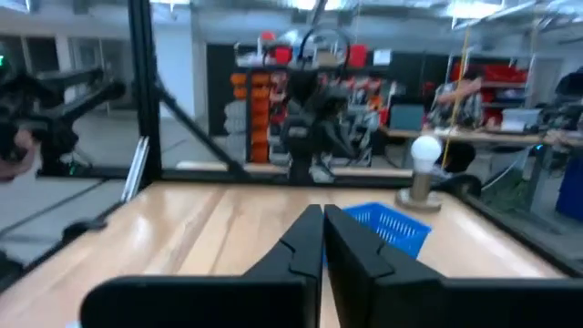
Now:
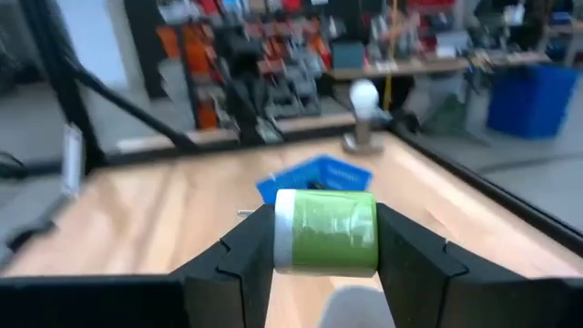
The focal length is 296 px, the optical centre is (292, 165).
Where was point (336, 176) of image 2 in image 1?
[390, 227]
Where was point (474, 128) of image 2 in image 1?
[541, 211]
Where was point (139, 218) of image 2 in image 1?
[182, 232]
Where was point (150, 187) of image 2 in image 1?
[197, 205]
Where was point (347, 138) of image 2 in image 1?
[402, 190]
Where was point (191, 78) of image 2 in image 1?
[251, 118]
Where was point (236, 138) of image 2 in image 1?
[286, 173]
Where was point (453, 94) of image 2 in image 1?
[517, 169]
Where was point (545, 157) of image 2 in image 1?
out of view
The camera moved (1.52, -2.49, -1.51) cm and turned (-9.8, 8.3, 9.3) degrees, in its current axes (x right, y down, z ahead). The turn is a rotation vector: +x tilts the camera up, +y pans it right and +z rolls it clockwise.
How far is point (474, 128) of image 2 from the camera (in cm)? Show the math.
Match in image 1: (541, 211)
Lens distortion: small
Corrected for the turn = (541, 211) rotated by (9.8, -8.3, -9.3) degrees = (475, 125)
Disparity in y = 125 − 128 = -3 px, too small to triangulate
Depth ≈ 286.2 cm
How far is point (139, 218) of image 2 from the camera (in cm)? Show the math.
Match in image 1: (182, 232)
Lens distortion: small
Corrected for the turn = (182, 232) rotated by (9.8, -8.3, -9.3) degrees = (143, 204)
Disparity in y = 204 − 218 = -14 px
Pixels from centre = 204 − 165 = 39 px
Depth = (focal length × move down − pixels from centre × move ahead) / disparity = (296 × (-2.49) − 39 × (-1.51)) / (-14) = (-737.04 − (-58.89)) / (-14) = -678.15 / (-14) = 48.4 cm
